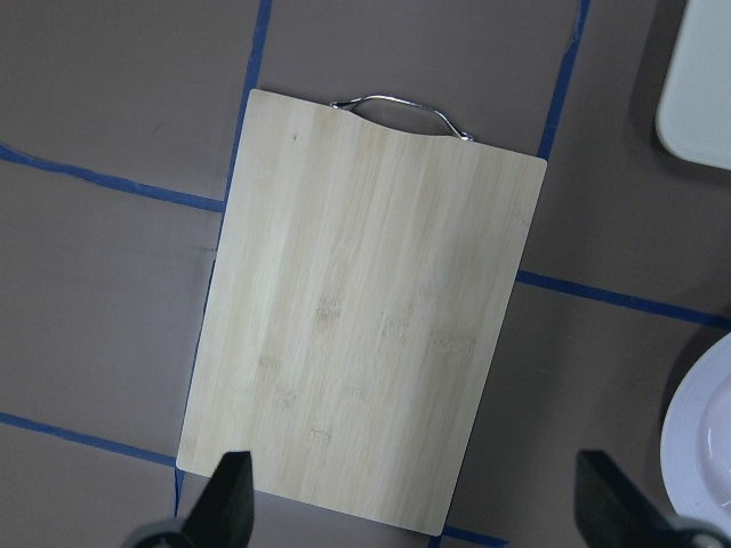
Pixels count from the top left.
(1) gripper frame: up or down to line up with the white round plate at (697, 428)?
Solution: down
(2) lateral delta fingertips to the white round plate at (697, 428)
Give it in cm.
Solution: right 24.7 centimeters
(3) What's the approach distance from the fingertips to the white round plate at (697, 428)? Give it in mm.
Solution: 253 millimeters
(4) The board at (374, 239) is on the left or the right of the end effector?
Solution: left
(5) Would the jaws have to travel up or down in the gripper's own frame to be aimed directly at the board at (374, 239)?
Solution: up
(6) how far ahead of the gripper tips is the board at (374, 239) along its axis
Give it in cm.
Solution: 27.8 centimeters
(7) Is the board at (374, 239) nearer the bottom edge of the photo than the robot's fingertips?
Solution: no
